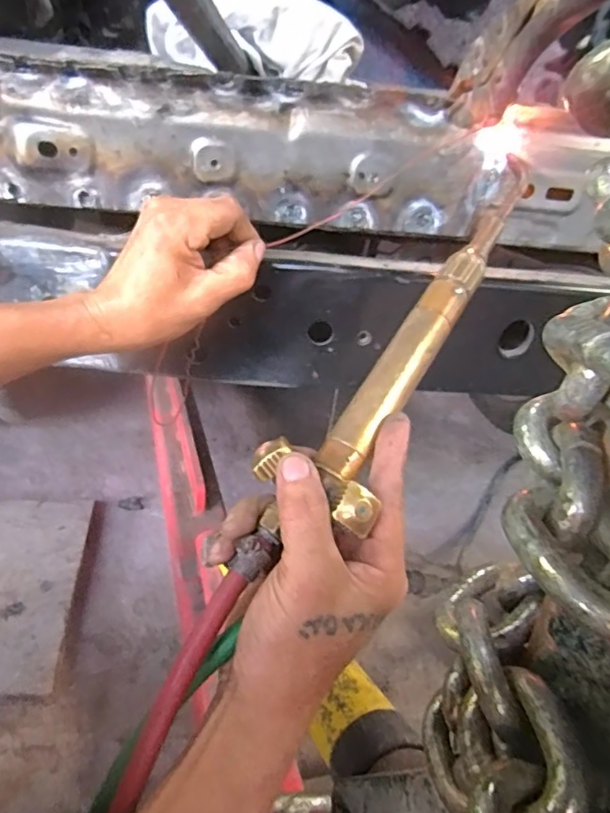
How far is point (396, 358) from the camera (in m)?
0.31
